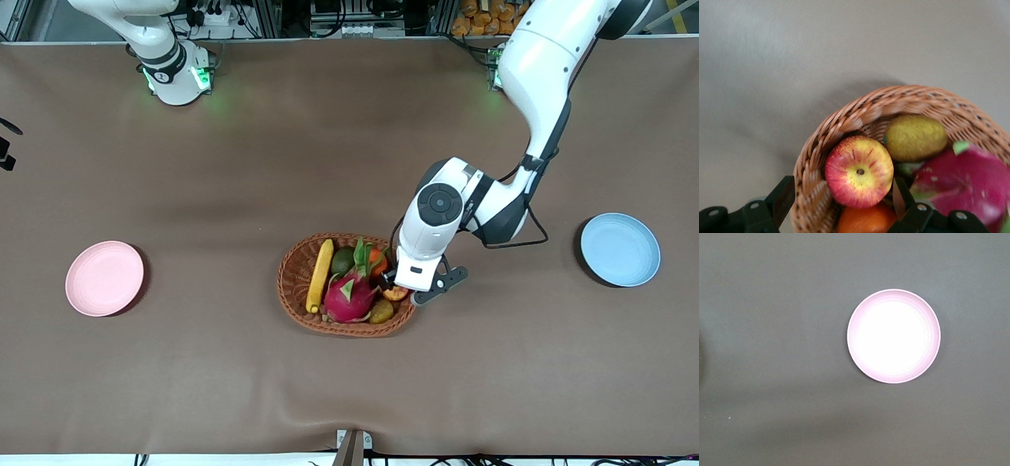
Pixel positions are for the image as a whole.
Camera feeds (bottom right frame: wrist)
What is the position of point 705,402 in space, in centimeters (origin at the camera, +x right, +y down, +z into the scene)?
(-32.6, 11.9, 64.0)

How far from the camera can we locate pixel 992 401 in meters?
0.601

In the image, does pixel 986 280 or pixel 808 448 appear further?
pixel 808 448

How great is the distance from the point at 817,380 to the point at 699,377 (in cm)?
25.7

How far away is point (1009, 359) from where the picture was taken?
0.594m

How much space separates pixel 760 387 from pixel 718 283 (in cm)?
23.5

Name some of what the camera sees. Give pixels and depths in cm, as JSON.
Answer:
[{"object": "pale pink round plate", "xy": [893, 336], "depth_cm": 59.9}]

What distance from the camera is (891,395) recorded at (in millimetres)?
614

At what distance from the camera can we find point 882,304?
0.595 m

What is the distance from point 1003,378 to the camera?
0.597m

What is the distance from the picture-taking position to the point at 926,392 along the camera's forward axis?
0.609 m

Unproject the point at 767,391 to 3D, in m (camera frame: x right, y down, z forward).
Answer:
(-0.190, 0.093, 0.630)

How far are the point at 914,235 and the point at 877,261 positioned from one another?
0.313 feet

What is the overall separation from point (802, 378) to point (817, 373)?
3.4 cm

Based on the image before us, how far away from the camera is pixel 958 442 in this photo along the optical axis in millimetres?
610

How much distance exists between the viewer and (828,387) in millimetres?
622
